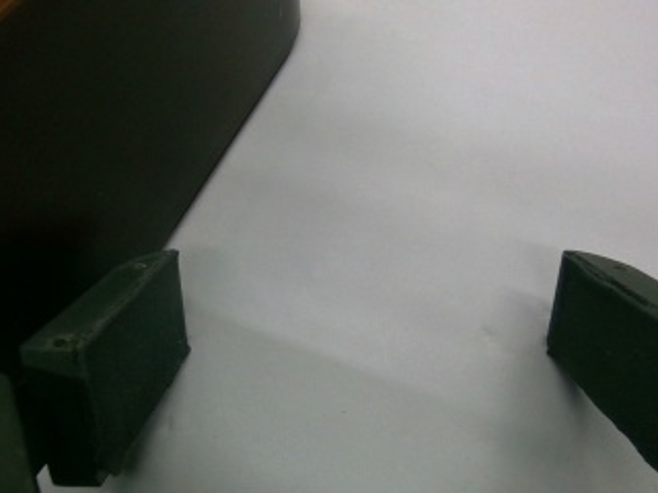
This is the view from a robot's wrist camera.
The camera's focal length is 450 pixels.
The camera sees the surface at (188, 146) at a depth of 14.1 cm.
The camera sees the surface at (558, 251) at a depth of 14.0 cm.
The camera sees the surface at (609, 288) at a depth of 8.0 cm.
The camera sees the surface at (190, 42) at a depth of 12.8 cm.
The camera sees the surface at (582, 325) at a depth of 8.9 cm.
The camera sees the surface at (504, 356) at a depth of 12.6 cm.
